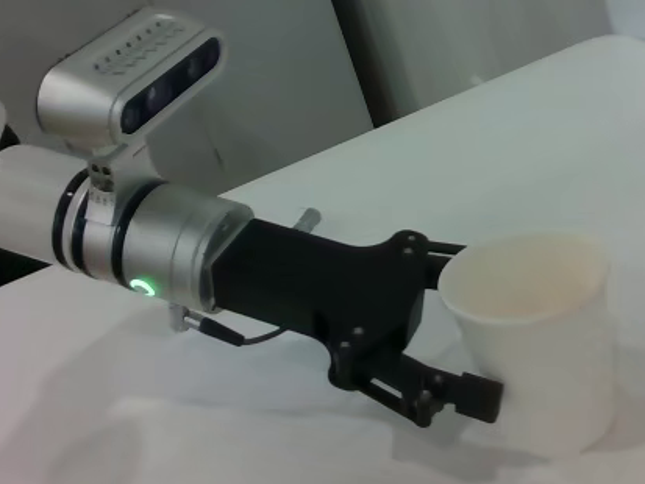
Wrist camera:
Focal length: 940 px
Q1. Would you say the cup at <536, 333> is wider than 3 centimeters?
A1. Yes.

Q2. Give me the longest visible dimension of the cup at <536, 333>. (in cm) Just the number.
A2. 9.7

